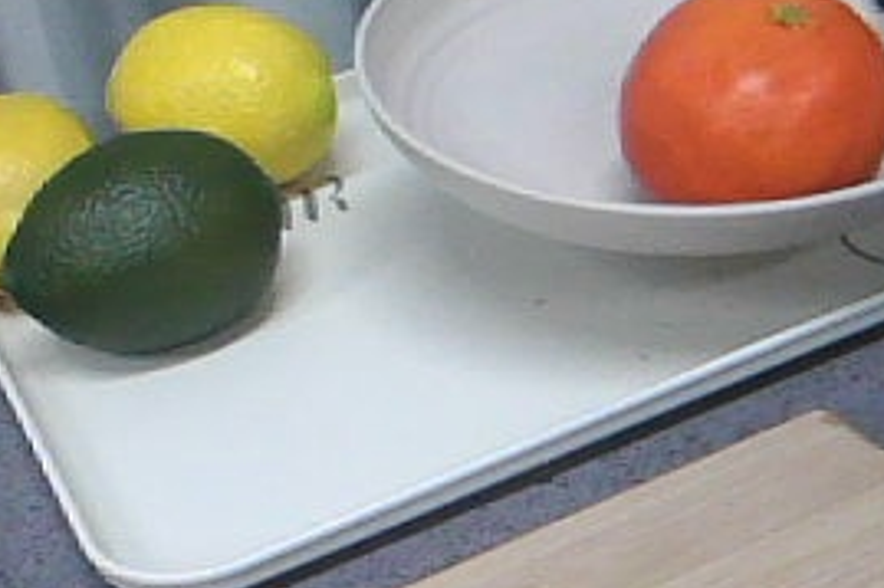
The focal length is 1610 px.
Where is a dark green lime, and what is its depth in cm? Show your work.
Location: (146, 248)
Edge pixels: (11, 243), (277, 243)
Size in the image = 277 - 11 = 266 px
Physical size ≈ 7.8 cm
Distance = focal length * physical size / size in the image = 1610 * 7.8 / 266 = 47.2 cm
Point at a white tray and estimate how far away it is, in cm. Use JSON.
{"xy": [438, 353], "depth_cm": 48.1}
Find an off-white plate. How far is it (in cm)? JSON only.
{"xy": [497, 47], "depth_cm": 52.9}
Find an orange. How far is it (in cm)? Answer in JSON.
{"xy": [760, 90], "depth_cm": 42.6}
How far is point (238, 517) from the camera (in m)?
0.434
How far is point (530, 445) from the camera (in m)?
0.421
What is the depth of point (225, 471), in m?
0.451
